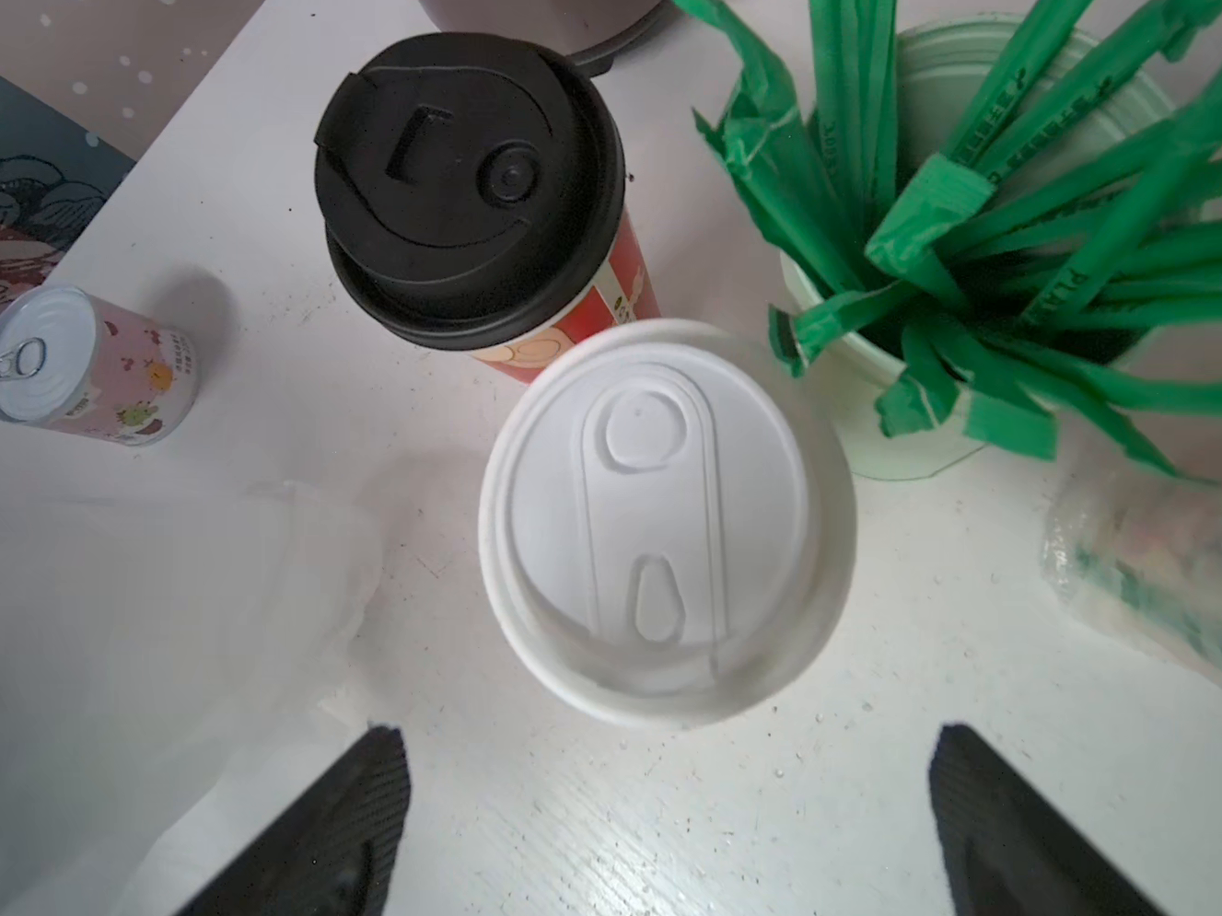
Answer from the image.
<question>If you crop this photo from the top edge downward, is the black-lid cup @ <470, 185> the last of the two to be cut away, compared with the white-lid cup @ <668, 517>?</question>
<answer>no</answer>
<question>Does nudging the white-lid cup @ <668, 517> toward the right edge of the picture mean closing in on the black-lid cup @ <470, 185> sideways?</question>
<answer>no</answer>
<question>An instruction says 'move ___ from the white-lid cup @ <668, 517> to reach the black-lid cup @ <470, 185>' in the camera's view. Which word would make it wrong, left or right?</question>
<answer>right</answer>
